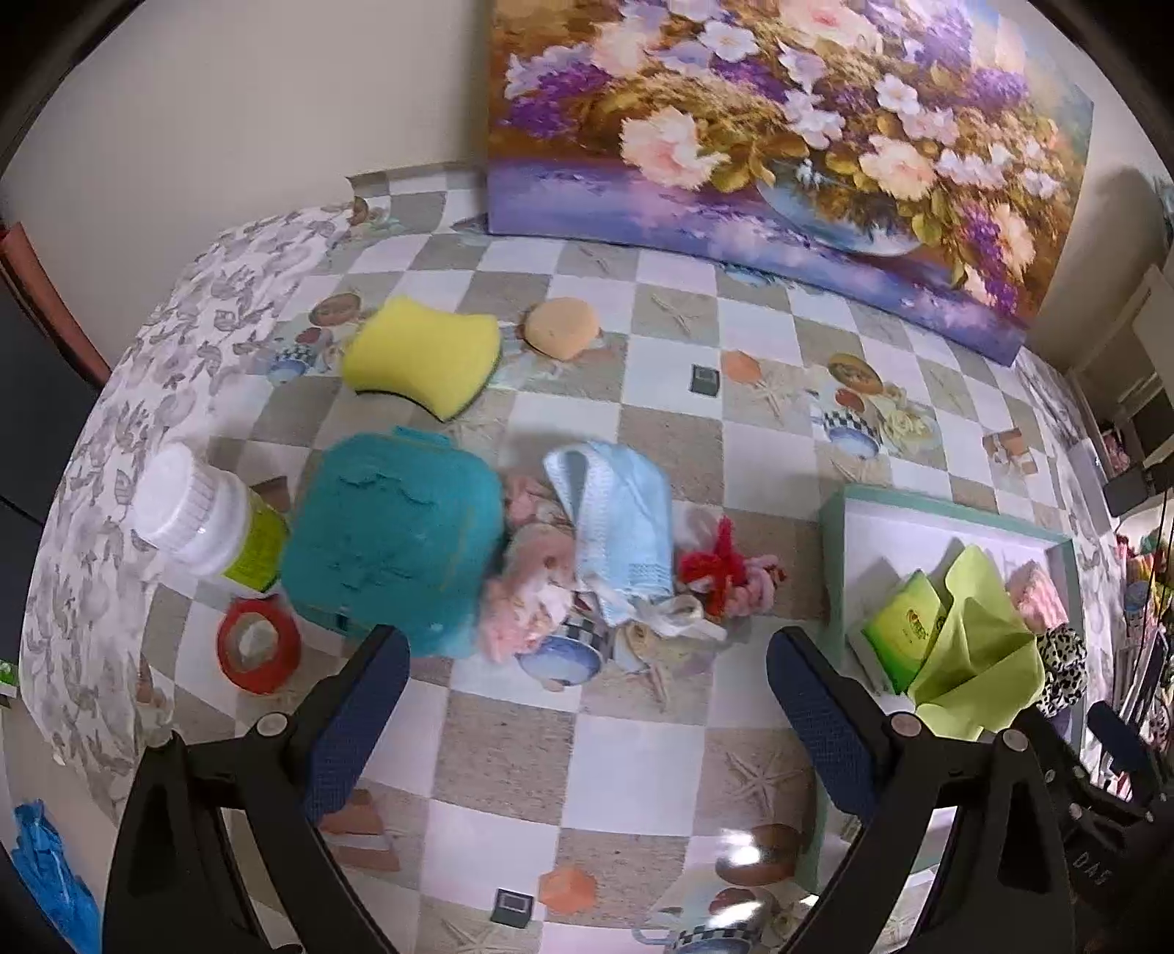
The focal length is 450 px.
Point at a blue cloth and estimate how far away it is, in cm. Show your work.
Pixel: (617, 498)
Opposite edges: (596, 442), (643, 598)
Apparent span = √((643 − 596)² + (598 − 442)²) = 163 px
Real span ≈ 7.8 cm
Depth = focal length × real span / apparent span = 450 × 7.8 / 163 = 21.5 cm
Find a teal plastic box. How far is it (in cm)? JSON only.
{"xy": [397, 528], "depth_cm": 15.0}
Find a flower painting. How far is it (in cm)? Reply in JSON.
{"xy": [666, 130], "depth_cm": 26.1}
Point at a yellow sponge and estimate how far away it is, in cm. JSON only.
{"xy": [430, 356], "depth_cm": 25.6}
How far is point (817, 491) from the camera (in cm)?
25.8
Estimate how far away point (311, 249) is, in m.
0.360
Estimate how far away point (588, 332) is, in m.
0.291
